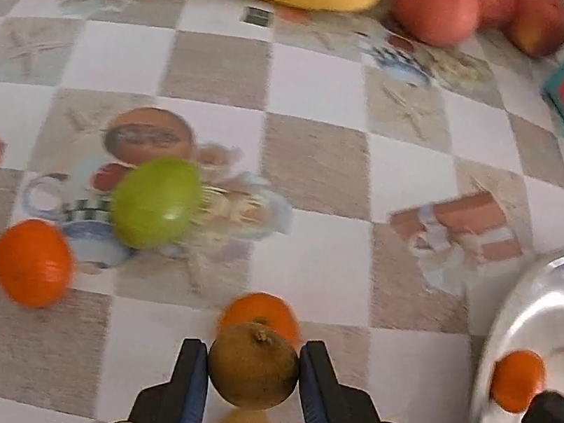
### If the items were listed from top to bottom as they appear in the image, would the green fruit at pixel (157, 198) come before the tangerine at pixel (32, 262)?
yes

### If a crop box centered on the small brown fruit at pixel (254, 369) were slid until it was centered on the green fruit at pixel (157, 198), would it slide left or right?
left

### Dragging a cursor across the photo from the right edge to the left edge, which would it pass first, the small brown fruit at pixel (254, 369) or the tangerine at pixel (32, 262)?
the small brown fruit

### Suppose the arm on whichever side of the frame is closer handles the green fruit at pixel (157, 198). Is that the left-side arm?
yes

